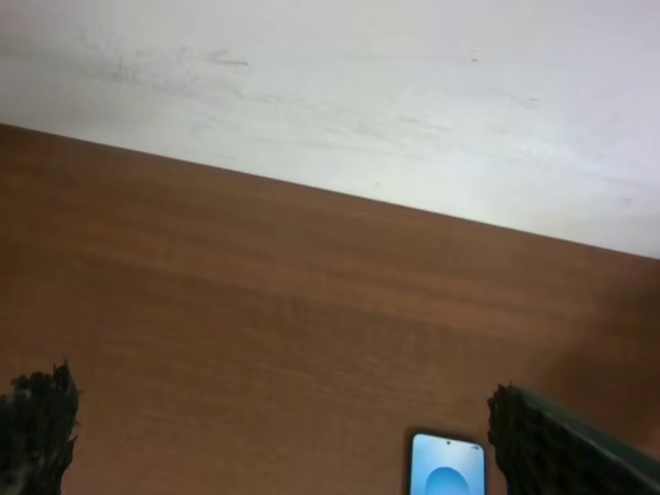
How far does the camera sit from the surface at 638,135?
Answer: Roughly 0.44 m.
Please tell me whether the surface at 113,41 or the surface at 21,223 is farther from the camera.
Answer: The surface at 21,223.
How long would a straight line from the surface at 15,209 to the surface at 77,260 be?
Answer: Roughly 0.10 m.
